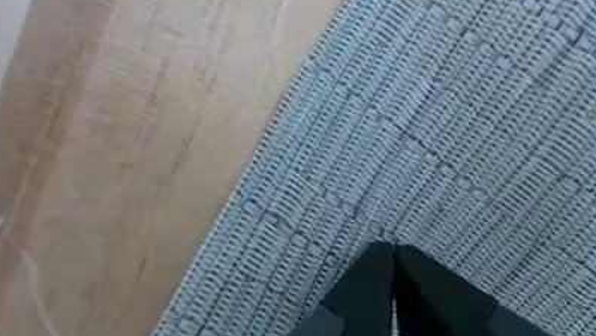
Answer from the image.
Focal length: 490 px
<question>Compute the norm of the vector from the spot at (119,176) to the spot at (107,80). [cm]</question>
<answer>~1.3 cm.</answer>
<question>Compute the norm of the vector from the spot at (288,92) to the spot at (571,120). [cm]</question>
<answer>~5.9 cm.</answer>
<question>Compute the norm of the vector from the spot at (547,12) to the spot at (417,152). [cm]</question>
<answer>~3.8 cm.</answer>
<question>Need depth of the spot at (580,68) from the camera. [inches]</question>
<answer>~3.7 in.</answer>
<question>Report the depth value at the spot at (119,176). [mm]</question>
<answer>~70 mm.</answer>
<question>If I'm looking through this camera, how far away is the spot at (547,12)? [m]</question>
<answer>~0.092 m.</answer>
